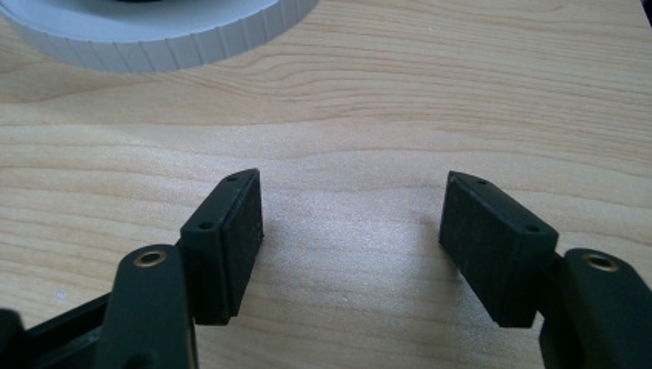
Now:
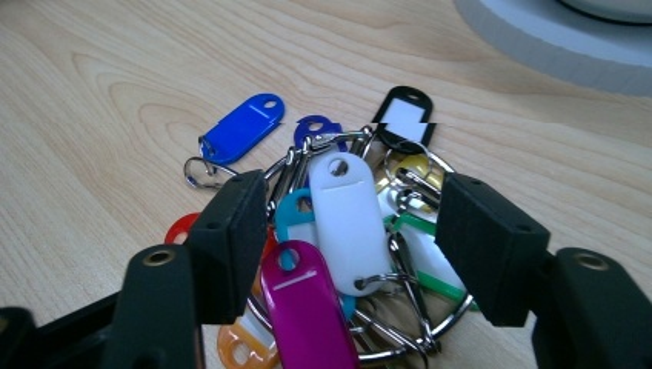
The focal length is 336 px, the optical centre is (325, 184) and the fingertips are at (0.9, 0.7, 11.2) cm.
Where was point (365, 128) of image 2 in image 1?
out of view
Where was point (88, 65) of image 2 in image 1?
out of view
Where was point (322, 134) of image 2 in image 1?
out of view
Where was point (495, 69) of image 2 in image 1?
[33, 76]
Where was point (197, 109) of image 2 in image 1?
out of view
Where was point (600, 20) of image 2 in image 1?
[122, 2]
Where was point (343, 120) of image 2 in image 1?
out of view
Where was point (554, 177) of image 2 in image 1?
[52, 187]
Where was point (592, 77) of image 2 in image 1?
[121, 62]
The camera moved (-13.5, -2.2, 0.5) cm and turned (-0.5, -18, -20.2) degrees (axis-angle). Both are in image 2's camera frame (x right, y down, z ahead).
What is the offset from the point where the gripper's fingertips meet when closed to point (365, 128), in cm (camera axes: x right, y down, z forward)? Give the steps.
Match in image 1: out of view, so can't triangulate
Estimated depth ≈ 13.6 cm
Right of the camera = (x - centre x) * depth / focal length = (365 - 325) * 13.6 / 336 = 1.6 cm
Down from the camera = (y - centre y) * depth / focal length = (128 - 184) * 13.6 / 336 = -2.3 cm
From the fingertips = (right, down, depth) - fingertips = (1.6, -2.3, 13.6) - (0.9, 0.7, 11.2) = (0.7, -3.0, 2.4) cm
Between the fingers? no
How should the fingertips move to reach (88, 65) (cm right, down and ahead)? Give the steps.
Match in image 1: out of view, so can't triangulate
Estimated depth ≈ 19.8 cm
Right of the camera ≈ -14.2 cm
Down from the camera ≈ -7.1 cm
From the fingertips = (right, down, depth) - fingertips = (-14.2, -7.1, 19.8) - (0.9, 0.7, 11.2) = (-15.1, -7.8, 8.6) cm
Between the fingers? no
